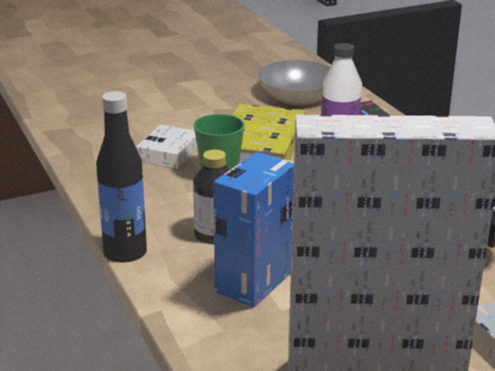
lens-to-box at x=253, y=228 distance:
1.11m
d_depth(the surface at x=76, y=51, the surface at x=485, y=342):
0.89m
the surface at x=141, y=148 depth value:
1.51m
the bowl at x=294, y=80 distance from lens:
1.79m
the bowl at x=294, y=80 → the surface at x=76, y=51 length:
0.49m
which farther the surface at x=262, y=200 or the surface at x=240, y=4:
the surface at x=240, y=4
